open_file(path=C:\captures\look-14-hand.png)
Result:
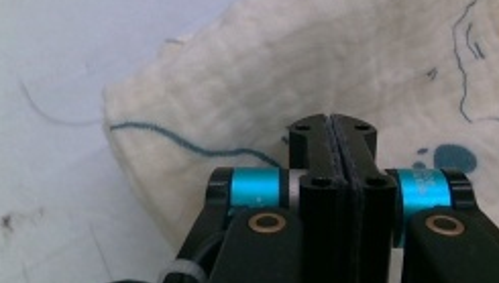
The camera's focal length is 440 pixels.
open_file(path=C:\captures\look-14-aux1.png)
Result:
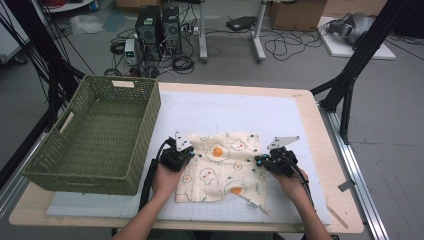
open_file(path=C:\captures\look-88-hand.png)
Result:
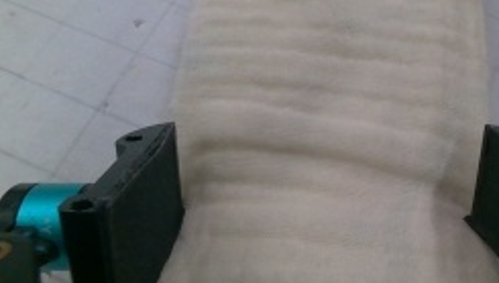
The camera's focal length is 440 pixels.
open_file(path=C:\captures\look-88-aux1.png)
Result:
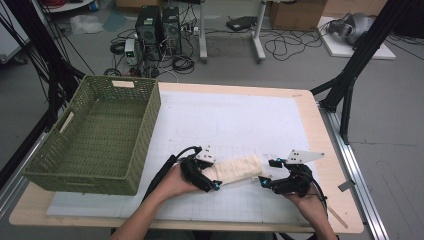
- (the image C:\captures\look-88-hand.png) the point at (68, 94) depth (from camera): 121 millimeters
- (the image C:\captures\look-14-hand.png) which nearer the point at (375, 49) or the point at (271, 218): the point at (271, 218)
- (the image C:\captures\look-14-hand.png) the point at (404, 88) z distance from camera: 120 millimeters
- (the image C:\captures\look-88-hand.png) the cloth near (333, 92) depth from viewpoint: 95 millimeters
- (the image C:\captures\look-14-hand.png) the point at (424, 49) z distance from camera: 123 millimeters
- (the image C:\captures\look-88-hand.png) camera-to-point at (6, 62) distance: 125 millimeters
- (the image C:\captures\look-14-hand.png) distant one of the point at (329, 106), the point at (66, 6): the point at (66, 6)
